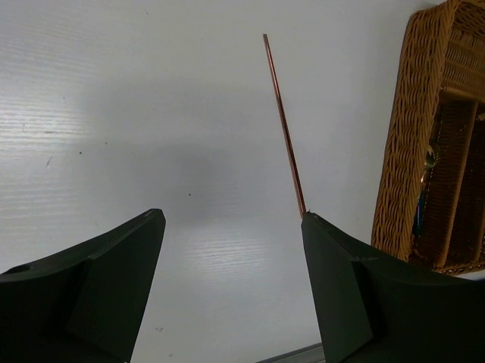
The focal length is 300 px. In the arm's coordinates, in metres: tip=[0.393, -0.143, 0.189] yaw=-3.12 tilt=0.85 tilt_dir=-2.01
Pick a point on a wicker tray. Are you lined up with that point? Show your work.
Wicker tray: pixel (440, 90)
Going straight down, the gripper lands at: (159, 178)
Offset right in the picture ≈ 0.351 m
Offset up in the picture ≈ 0.105 m
Picture right, in the arm's axes = (cos(yaw), sin(yaw)) = (cos(-3.12), sin(-3.12)) = (-1.000, -0.022)
Picture up, in the arm's axes = (-sin(yaw), cos(yaw)) = (0.022, -1.000)
Move = offset right · picture right + offset up · picture up = 0.351 · (-1.000, -0.022) + 0.105 · (0.022, -1.000) = (-0.349, -0.113) m
Target = tip + move = (0.393, -0.143) + (-0.349, -0.113) = (0.044, -0.256) m
Length of the move = √((-0.349)² + (-0.113)²) = 0.367 m
Lined up (within 0.02 m)? 0.367 ≥ 0.02, so no
